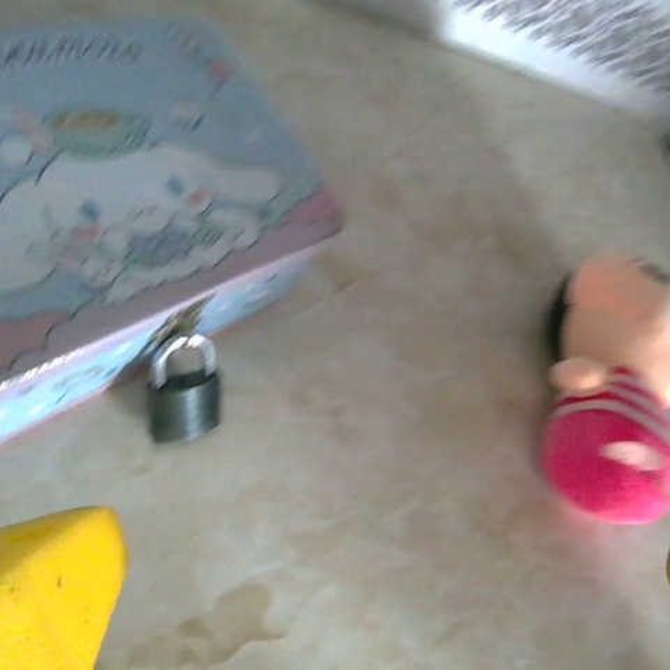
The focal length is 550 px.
To place the pink-shirted plush doll at the pale blue cartoon tin at column 95, row 210, the robot would have to move it horizontally to the left in the image.
Sliding the pale blue cartoon tin at column 95, row 210 over to the pink-shirted plush doll would move it in the image in this vertical direction: down.
the depth move for the pink-shirted plush doll to reach the pale blue cartoon tin at column 95, row 210, relative to the camera, is closer
